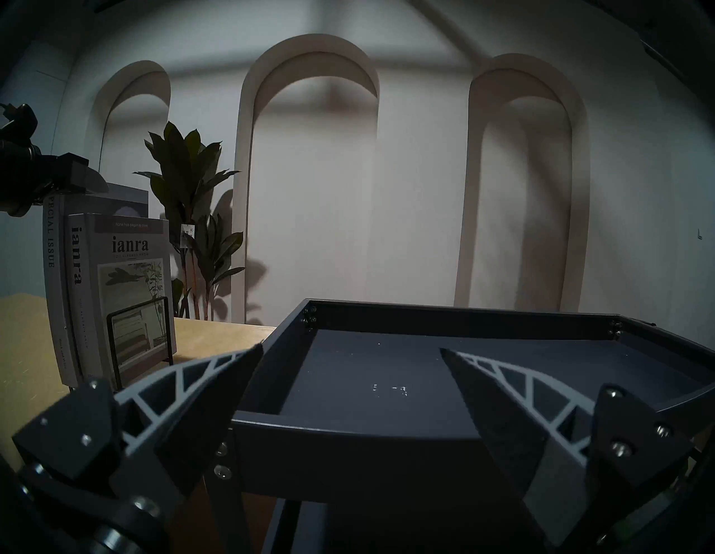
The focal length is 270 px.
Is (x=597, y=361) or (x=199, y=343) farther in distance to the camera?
(x=199, y=343)

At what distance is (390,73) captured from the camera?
138.9cm

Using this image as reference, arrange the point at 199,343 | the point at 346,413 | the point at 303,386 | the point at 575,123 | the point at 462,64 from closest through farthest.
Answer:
the point at 346,413
the point at 303,386
the point at 199,343
the point at 462,64
the point at 575,123

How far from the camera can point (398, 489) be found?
0.494 feet

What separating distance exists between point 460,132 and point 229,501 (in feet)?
5.593

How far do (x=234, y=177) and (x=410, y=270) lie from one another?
1138 millimetres

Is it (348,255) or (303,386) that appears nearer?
(303,386)

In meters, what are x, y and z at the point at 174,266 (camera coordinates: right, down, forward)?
(-1.100, -0.067, 1.578)

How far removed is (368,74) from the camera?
5.125 feet

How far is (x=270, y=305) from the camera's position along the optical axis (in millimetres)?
1781

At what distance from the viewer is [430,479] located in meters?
0.149

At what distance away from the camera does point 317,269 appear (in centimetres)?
172.8

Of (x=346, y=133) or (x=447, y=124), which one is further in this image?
(x=346, y=133)

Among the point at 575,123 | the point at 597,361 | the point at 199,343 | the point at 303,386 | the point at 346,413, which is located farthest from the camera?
the point at 575,123

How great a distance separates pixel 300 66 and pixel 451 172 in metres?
1.177

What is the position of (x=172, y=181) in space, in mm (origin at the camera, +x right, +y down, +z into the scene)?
(-881, -464, 1218)

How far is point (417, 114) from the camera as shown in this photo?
4.627 ft

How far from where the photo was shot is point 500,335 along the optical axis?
0.490m

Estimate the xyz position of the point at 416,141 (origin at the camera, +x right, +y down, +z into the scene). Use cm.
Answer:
(34.1, -73.8, 142.7)

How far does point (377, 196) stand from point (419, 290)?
572 millimetres

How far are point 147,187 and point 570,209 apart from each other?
286.3 cm

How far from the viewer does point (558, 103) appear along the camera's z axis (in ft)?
4.987

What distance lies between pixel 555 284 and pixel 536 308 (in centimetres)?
20.0
